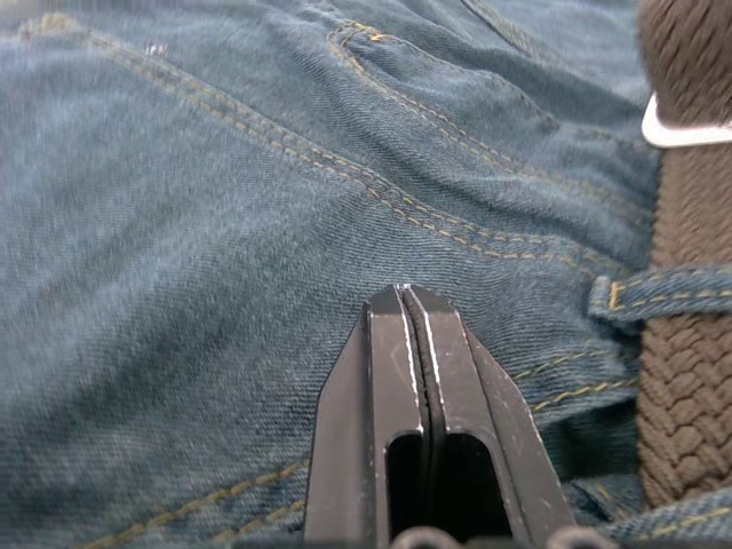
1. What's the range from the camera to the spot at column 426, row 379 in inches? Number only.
2.6
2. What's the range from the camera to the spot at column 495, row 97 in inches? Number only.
5.9
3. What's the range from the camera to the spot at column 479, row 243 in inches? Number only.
4.6
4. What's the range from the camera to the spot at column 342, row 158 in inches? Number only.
4.9
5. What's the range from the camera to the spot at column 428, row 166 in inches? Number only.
4.9
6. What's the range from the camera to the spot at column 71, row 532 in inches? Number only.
2.9
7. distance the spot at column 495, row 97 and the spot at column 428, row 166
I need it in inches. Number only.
1.9
